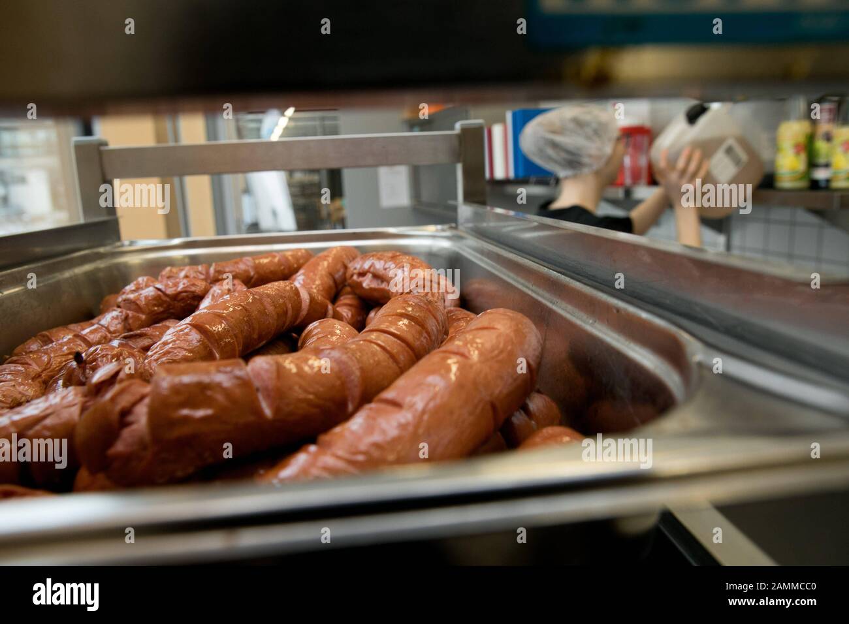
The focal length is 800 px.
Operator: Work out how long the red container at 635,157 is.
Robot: 16 cm
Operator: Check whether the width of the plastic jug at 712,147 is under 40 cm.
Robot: Yes
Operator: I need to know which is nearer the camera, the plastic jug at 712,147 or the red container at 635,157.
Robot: The plastic jug
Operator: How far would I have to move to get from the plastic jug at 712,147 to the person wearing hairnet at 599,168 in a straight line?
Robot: 27 cm
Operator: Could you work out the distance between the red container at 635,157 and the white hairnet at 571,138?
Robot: 39 cm
